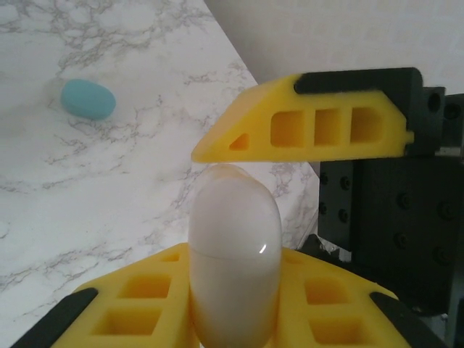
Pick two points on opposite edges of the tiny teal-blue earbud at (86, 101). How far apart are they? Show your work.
Actual size ≈ 4.5 cm
Edges: (82, 117), (93, 82)
Size in the image = sqrt((93 - 82)^2 + (117 - 82)^2) = 37 px
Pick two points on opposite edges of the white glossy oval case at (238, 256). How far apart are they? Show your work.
Actual size ≈ 1.9 cm
Edges: (190, 256), (280, 256)
Size in the image = 280 - 190 = 90 px
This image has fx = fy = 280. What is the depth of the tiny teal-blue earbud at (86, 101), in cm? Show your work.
Depth = focal length * actual size / size in the image = 280 * 4.5 / 37 = 34.1 cm
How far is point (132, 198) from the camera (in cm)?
35.5
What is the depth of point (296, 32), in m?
0.608
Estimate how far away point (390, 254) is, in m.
0.116
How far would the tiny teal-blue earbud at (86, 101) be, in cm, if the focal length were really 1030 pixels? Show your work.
Depth = focal length * actual size / size in the image = 1030 * 4.5 / 37 = 125.3 cm
